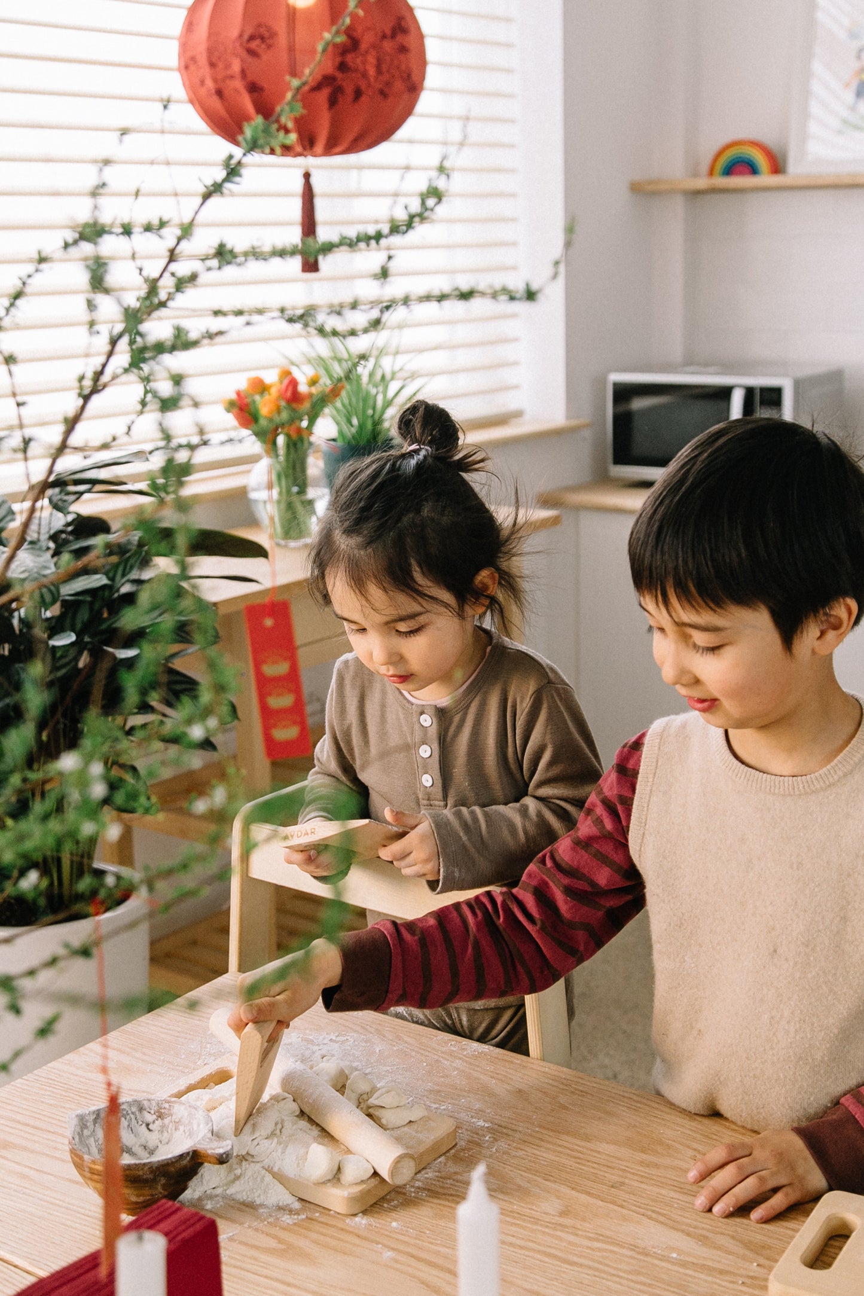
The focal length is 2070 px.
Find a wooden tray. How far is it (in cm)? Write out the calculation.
Pixel: (337, 1192)
Edge pixels: (161, 1094), (420, 1169)
Apparent size = sqrt((420 - 161)^2 + (1169 - 1094)^2) = 270 px
Physical size: about 18.8 cm
Distance from the camera = focal length * physical size / apparent size = 2070 * 18.8 / 270 = 144.1 cm
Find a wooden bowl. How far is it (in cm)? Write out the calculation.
Pixel: (152, 1167)
Edge pixels: (69, 1151), (232, 1146)
Apparent size = sqrt((232 - 69)^2 + (1151 - 1146)^2) = 163 px
Physical size: about 10.9 cm
Distance from the camera = focal length * physical size / apparent size = 2070 * 10.9 / 163 = 138.4 cm
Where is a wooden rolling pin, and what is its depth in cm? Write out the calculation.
Pixel: (348, 1125)
Edge pixels: (284, 1072), (412, 1178)
Apparent size = sqrt((412 - 284)^2 + (1178 - 1072)^2) = 166 px
Physical size: about 11.6 cm
Distance from the camera = focal length * physical size / apparent size = 2070 * 11.6 / 166 = 144.7 cm
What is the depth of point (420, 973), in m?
1.619
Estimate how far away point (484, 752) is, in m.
2.011
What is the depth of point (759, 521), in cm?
151.1
